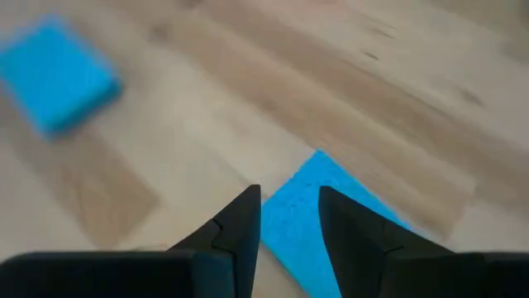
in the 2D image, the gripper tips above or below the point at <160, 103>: Below
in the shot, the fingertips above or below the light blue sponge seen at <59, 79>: Below
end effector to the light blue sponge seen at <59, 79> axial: 119 millimetres
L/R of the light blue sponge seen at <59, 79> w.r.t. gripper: Left
